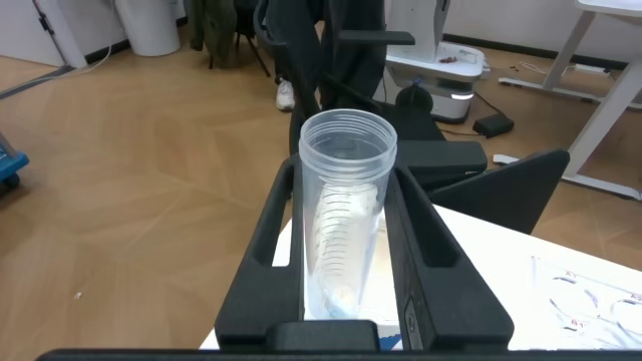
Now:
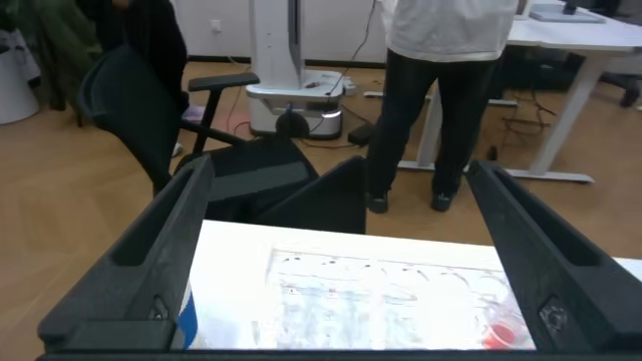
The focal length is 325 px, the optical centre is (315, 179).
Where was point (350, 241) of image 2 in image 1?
[586, 260]
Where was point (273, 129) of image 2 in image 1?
[392, 102]
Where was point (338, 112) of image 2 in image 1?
[470, 95]
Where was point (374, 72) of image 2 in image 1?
[513, 57]
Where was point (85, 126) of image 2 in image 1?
[214, 69]
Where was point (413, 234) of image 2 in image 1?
hidden
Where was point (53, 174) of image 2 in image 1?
[184, 108]
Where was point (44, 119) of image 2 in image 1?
[184, 57]
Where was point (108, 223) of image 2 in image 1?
[224, 162]
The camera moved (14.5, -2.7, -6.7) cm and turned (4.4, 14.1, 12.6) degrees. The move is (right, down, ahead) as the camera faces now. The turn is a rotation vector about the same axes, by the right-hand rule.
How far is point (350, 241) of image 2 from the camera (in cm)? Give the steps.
Same point in image 1: (586, 260)
Lens distortion: small
Without the rotation = (586, 260) rotated by (-4.4, -14.1, -12.6) degrees = (486, 227)
Parallax in x = 486 - 350 = 136 px
Pixels from centre = 486 - 315 = 171 px
Depth = (focal length * move right - pixels from centre * move ahead) / parallax = (325 * 14.5 - 171 * (-6.7)) / 136 = (4712.5 - (-1145.7)) / 136 = 5858.2 / 136 = 43.1 cm
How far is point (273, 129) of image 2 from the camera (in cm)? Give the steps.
Same point in image 1: (392, 102)
Lens distortion: small
Without the rotation = (392, 102) rotated by (-4.4, -14.1, -12.6) degrees = (296, 123)
Parallax in x = 296 - 273 = 23 px
Pixels from centre = 296 - 315 = -19 px
Depth = (focal length * move right - pixels from centre * move ahead) / parallax = (325 * 14.5 - (-19) * (-6.7)) / 23 = (4712.5 - 127.3) / 23 = 4585.2 / 23 = 199.4 cm
